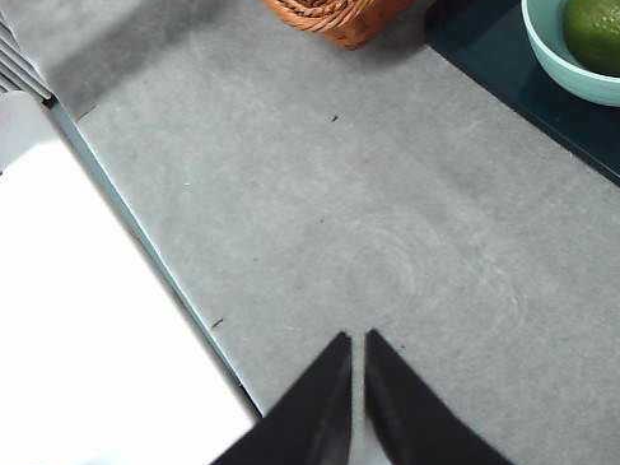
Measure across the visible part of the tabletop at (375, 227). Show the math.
Real size ~ 23.9 cm
Edge pixels: (249, 387), (484, 90)
Size in the image = sqrt((484 - 249)**2 + (387 - 90)**2) = 379 px
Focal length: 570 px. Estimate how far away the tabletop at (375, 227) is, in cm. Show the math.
Distance from the camera = focal length * real size / size in the image = 570 * 23.9 / 379 = 35.9 cm
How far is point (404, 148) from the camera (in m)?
0.379
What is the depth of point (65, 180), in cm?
43.8
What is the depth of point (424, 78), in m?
0.398
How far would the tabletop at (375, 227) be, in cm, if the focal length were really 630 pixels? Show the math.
Distance from the camera = focal length * real size / size in the image = 630 * 23.9 / 379 = 39.7 cm
